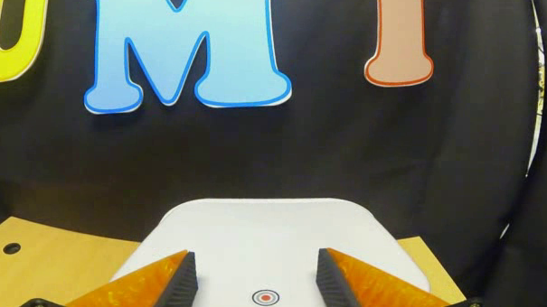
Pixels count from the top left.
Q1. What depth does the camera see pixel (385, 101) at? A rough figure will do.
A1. 47 cm

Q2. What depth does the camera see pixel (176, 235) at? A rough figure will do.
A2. 22 cm

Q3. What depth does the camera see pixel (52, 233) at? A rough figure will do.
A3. 55 cm

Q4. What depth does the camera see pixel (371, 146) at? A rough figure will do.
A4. 50 cm

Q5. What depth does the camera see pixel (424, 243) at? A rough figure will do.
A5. 57 cm

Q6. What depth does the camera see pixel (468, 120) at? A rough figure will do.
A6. 48 cm

